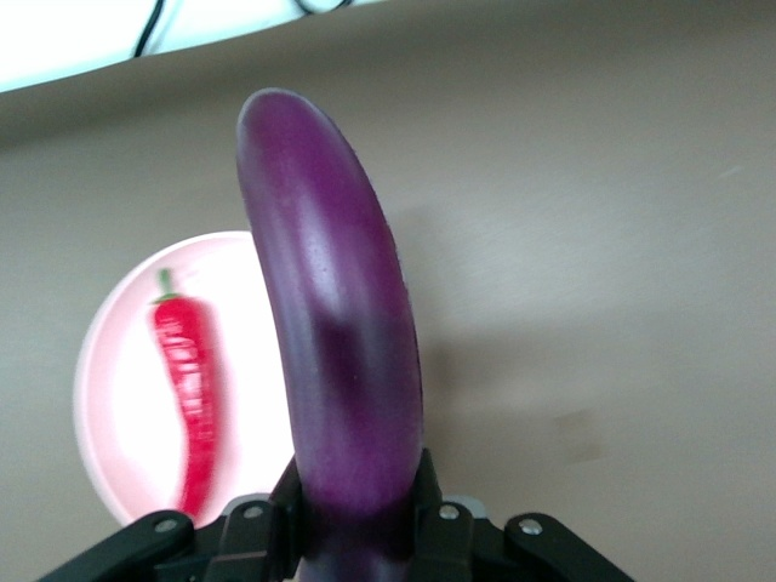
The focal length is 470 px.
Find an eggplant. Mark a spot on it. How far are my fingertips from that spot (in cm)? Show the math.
Where the fingertips would meet: at (362, 473), depth: about 16.4 cm
Eggplant: at (319, 227), depth: about 10.4 cm
Ahead = object depth - fingertip depth = 10.4 - 16.4 = -6.0 cm
Right of the fingertips: about -0.6 cm
Down from the fingertips: about -7.8 cm
Total distance = sqrt(ahead^2 + right^2 + down^2) = sqrt((-6.0)^2 + (-0.6)^2 + (-7.8)^2) = 9.9 cm
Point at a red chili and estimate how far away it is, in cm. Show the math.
Location: (182, 321)
Opposite edges: (178, 295), (206, 501)
Span in pixels = sqrt((206 - 178)^2 + (501 - 295)^2) = 208 px
Actual span: about 12.9 cm
Distance = focal length * actual span / span in pixels = 470 * 12.9 / 208 = 29.1 cm
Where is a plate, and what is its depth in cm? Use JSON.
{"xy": [130, 433], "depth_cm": 29.7}
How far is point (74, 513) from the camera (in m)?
0.32
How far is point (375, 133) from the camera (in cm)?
29.7
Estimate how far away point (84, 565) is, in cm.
9.5
